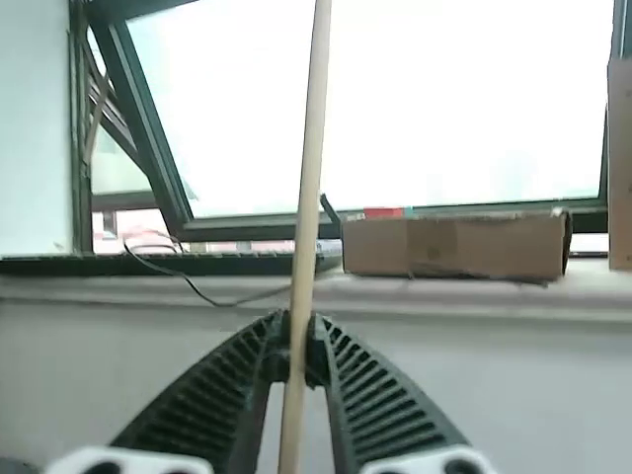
**Question:** What's the straight distance from pixel (32,53) over to the cardboard box @ (454,248)?
**Answer:** 69.5 centimetres.

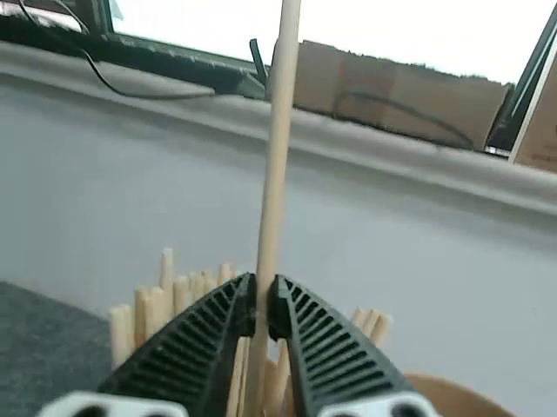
**Question:** What's the straight distance from pixel (334,68) over to pixel (124,234)?
**Answer:** 28.1 centimetres.

